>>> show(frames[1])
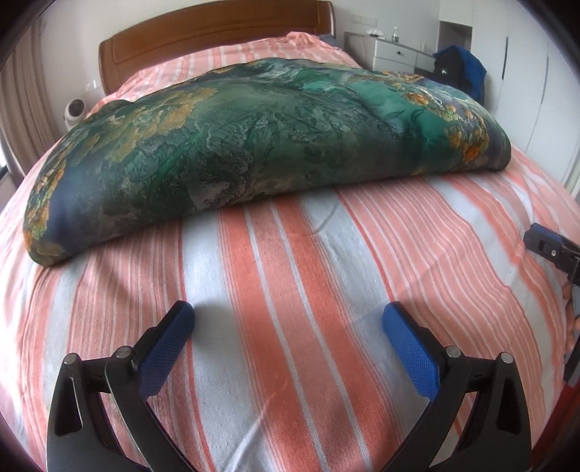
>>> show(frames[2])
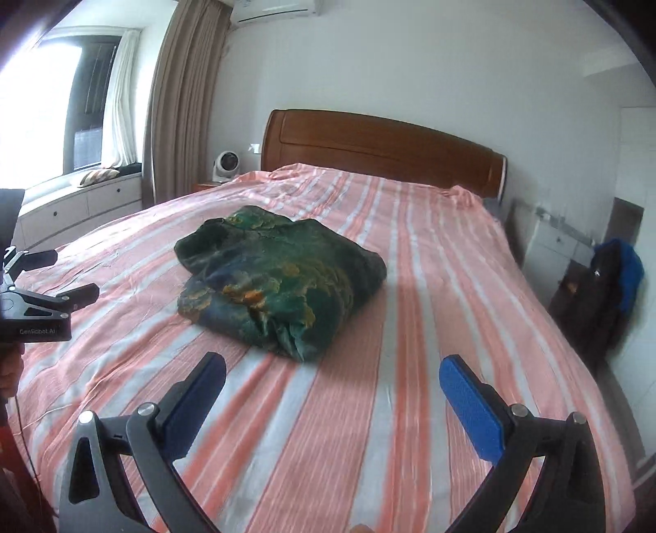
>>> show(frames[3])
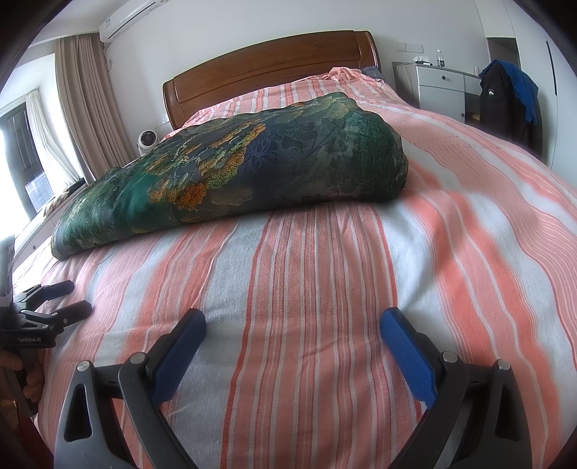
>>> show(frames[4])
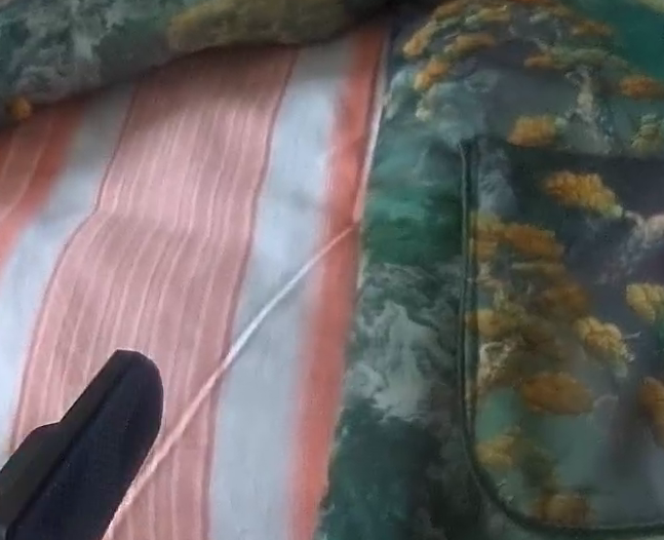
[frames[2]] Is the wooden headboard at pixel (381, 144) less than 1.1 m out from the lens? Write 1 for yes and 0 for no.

0

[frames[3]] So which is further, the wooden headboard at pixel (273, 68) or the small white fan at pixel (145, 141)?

the small white fan

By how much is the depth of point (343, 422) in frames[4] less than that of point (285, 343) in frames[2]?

0.12 m

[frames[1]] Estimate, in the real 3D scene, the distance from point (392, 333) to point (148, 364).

0.11 m

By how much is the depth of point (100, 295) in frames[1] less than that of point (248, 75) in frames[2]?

1.53 m

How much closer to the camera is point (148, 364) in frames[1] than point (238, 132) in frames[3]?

0.11 m

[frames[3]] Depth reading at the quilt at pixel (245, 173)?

0.16 m

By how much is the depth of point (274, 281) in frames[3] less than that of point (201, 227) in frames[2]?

0.23 m

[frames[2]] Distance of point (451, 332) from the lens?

0.43 m

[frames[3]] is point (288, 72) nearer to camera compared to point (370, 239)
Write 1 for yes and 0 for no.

0

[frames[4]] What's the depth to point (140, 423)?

0.11 m

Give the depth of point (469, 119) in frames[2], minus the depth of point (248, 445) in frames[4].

1.18 m

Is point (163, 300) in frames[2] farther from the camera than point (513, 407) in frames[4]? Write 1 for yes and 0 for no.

1

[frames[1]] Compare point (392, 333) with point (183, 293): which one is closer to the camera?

point (392, 333)

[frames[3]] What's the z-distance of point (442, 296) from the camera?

0.10 m

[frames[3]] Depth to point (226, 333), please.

0.11 m

